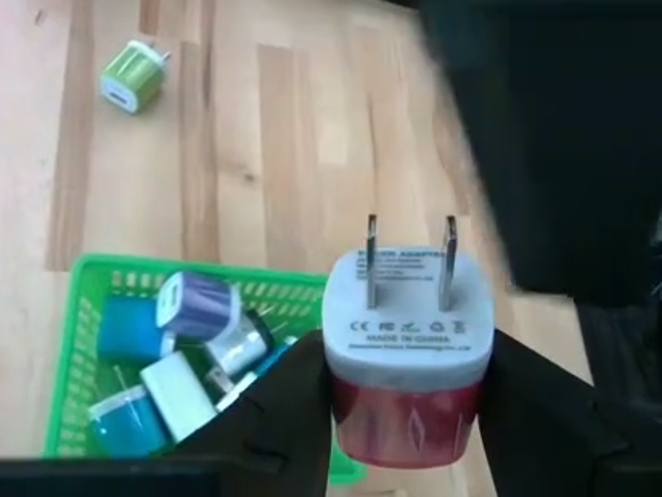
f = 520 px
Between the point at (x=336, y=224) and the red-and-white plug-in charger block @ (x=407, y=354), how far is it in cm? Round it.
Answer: 31 centimetres
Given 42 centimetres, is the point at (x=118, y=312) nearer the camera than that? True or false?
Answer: true
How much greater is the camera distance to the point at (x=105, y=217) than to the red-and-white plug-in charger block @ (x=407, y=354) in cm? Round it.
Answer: 25 centimetres
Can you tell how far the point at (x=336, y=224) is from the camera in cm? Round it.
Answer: 39 centimetres
